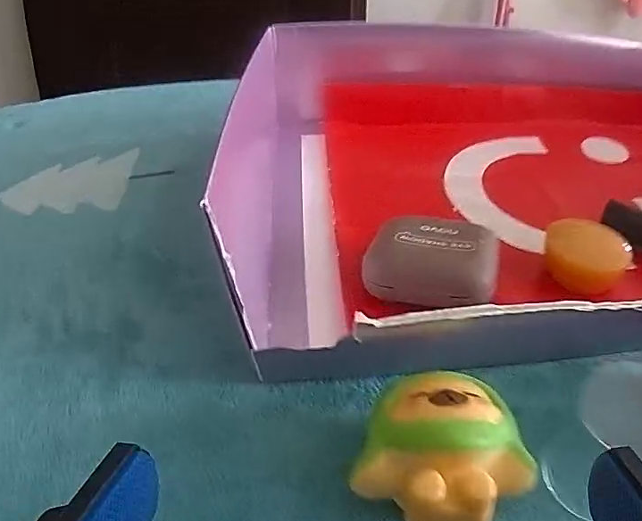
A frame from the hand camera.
- Looking at this photo, is the point at (x=597, y=53) or the point at (x=310, y=455) farther from where the picture was taken?
- That would be the point at (x=597, y=53).
- Quick one: the point at (x=254, y=399) or the point at (x=320, y=169), which is farther out from the camera?
- I'd go with the point at (x=320, y=169).
- Distance of the point at (x=467, y=12) from the lens?
- The point at (x=467, y=12) sits about 116.0 centimeters away.
- Checking: how far is the point at (x=538, y=68) from my camera right now?
- Its depth is about 32.1 centimeters.
- From the viewpoint of this shot, is the point at (x=525, y=66) under 20 centimeters away? Yes or no?
- No
